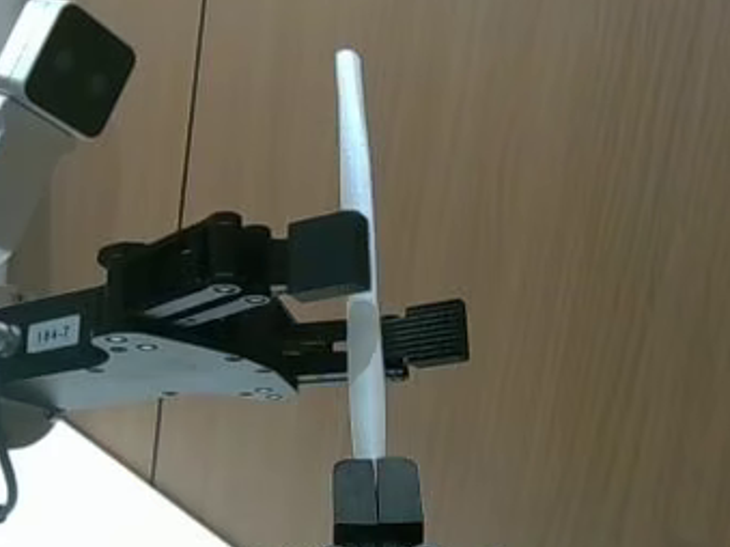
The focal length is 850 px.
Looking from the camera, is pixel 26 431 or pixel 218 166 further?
pixel 218 166

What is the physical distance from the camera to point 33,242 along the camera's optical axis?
0.980 m

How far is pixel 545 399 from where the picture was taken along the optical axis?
0.490 metres

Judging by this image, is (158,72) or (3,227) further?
(158,72)

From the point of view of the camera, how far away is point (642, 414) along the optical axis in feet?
1.474

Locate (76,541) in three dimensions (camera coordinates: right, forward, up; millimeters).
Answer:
(-232, 665, -216)

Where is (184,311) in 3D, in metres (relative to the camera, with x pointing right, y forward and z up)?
(-0.044, 0.205, -0.009)

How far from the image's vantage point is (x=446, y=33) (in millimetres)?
534

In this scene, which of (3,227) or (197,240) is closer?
(197,240)

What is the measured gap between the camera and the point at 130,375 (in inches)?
9.58

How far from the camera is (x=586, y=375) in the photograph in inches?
18.59

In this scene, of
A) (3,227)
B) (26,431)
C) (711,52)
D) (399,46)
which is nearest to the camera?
(26,431)

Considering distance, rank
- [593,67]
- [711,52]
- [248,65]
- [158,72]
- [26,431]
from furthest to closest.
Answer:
[158,72], [248,65], [593,67], [711,52], [26,431]

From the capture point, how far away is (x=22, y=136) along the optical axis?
0.307 m

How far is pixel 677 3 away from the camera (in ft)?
1.417

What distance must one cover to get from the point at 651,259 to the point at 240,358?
0.917 ft

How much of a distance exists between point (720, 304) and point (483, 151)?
166mm

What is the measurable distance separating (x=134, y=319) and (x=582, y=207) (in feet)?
1.052

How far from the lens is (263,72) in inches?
26.01

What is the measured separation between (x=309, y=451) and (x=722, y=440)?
0.311 m

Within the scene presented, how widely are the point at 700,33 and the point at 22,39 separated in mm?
315

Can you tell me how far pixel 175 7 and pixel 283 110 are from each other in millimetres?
185

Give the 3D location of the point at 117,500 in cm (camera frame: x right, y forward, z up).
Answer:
(-22.3, 74.7, -20.5)
